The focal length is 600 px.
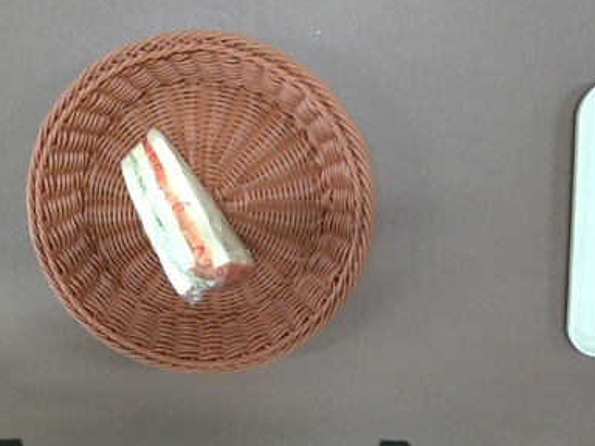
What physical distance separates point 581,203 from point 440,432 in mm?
265

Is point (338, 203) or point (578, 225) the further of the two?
point (578, 225)

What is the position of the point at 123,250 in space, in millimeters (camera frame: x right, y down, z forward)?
(-162, 25, 547)

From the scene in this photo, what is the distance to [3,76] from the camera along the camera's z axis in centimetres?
52.2

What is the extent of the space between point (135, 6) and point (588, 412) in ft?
1.942

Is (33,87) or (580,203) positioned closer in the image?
(33,87)

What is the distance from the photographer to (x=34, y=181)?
1.606ft

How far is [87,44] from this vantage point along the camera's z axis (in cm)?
52.2

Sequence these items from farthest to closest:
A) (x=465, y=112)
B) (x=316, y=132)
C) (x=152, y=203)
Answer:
1. (x=465, y=112)
2. (x=316, y=132)
3. (x=152, y=203)

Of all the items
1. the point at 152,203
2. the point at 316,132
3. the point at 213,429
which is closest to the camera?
the point at 152,203

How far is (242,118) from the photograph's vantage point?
53.1cm

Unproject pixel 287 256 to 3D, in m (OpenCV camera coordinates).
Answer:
(-0.010, 0.031, 0.559)

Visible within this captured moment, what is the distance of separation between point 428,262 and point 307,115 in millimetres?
187

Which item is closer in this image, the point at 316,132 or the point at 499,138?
the point at 316,132

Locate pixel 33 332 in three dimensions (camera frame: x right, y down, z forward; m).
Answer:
(-0.262, 0.108, 0.571)

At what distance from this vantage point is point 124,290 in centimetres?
55.3

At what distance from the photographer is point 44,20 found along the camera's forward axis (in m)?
0.515

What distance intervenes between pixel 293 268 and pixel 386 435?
21.1 centimetres

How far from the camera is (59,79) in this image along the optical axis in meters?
0.526

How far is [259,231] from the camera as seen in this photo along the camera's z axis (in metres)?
0.552

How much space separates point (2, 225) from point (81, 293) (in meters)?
0.108

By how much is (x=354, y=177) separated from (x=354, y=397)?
0.239 m

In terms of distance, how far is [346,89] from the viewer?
54.6 centimetres
